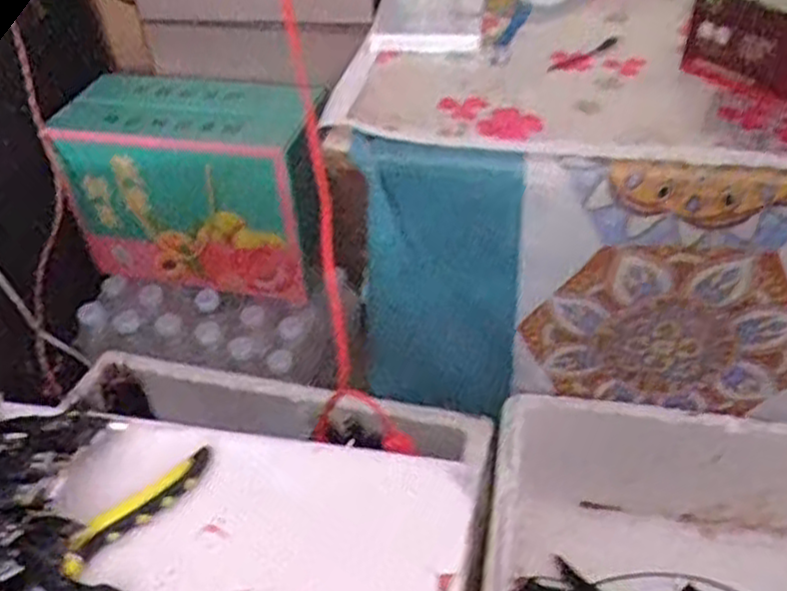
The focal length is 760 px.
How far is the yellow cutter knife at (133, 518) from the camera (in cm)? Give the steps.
Opposite edges: (61, 567), (210, 450)
Actual span across the view ≈ 11.5 cm
Apparent span = √((210 - 61)² + (567 - 450)²) = 189 px
Depth = focal length · actual span / apparent span = 760 · 11.5 / 189 = 46.2 cm
